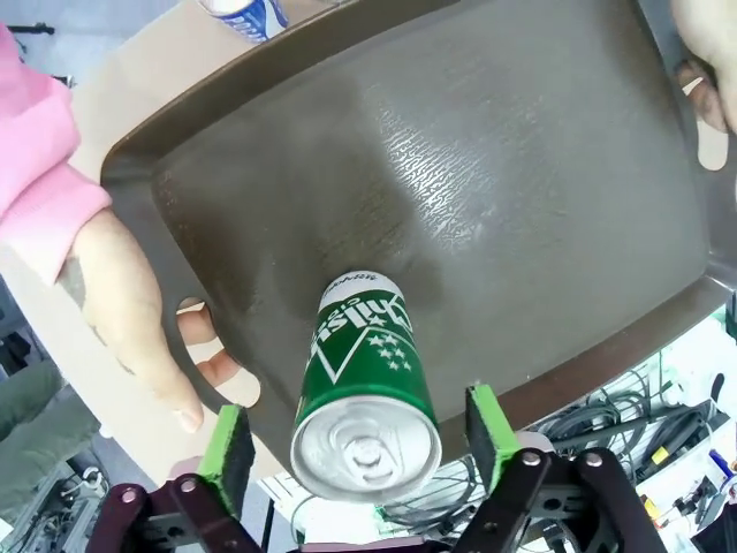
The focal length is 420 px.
Judging from the image, how far is the surface at (390,63) from the surface at (399,391)?
Around 7.2 inches.

The surface at (236,110) is how far from the camera?
Depth: 8.8 inches.

what is distance of the surface at (310,252) to the camera
Looks like 10.0 inches.

How far are the surface at (310,252) and the surface at (236,110) from each other?
Roughly 3.9 inches.

Of the two, the surface at (399,391) and the surface at (390,63), which is closest to the camera?
The surface at (399,391).

I'd like the distance from the camera to the surface at (676,177).
It's 9.5 inches away.

How far back from the lens is the surface at (616,136)?
Looks like 9.2 inches.

